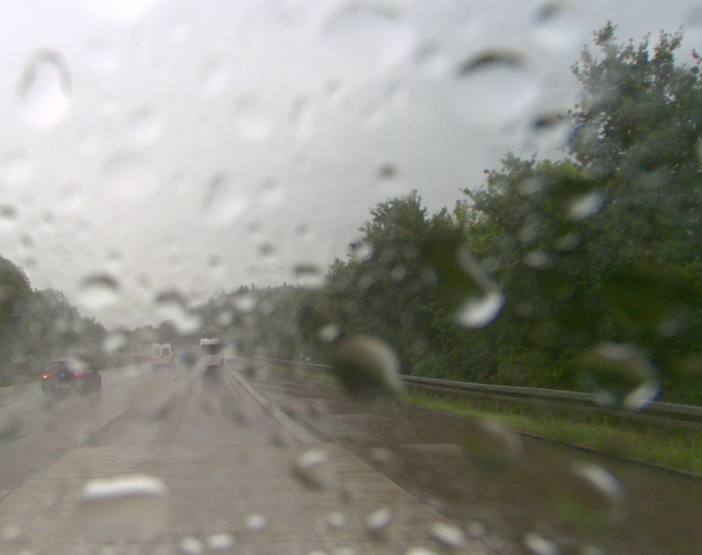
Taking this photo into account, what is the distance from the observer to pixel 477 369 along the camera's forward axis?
77.7ft

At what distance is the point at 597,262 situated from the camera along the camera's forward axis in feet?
63.2

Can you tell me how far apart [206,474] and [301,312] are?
57.4 meters

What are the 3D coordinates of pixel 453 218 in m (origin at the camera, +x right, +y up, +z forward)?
(5.62, 3.35, 40.29)

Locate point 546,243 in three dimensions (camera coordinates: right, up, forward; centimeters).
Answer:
(468, 77, 1760)

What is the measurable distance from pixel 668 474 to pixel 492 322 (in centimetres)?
1531

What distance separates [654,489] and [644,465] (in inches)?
62.2

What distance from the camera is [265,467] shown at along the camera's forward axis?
7.68 meters

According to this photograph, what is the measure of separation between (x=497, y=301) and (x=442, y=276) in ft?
22.9

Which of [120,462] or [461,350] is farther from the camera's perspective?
[461,350]

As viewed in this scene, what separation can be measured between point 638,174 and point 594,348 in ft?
16.1

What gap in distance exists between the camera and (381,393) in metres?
20.5

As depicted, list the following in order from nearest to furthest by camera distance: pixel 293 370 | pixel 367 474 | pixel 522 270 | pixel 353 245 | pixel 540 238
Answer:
1. pixel 367 474
2. pixel 540 238
3. pixel 522 270
4. pixel 293 370
5. pixel 353 245

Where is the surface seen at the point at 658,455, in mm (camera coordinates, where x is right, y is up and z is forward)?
(3617, -2186, 8599)

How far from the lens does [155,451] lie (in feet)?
29.0

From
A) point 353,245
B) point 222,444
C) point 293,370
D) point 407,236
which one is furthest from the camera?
point 353,245

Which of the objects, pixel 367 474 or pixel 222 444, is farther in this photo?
pixel 222 444

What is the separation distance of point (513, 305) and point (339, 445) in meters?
13.8

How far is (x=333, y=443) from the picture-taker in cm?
996

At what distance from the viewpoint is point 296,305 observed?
6580 cm

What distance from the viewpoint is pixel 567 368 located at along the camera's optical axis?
18987mm

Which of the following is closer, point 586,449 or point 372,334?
point 586,449

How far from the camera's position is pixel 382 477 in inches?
290
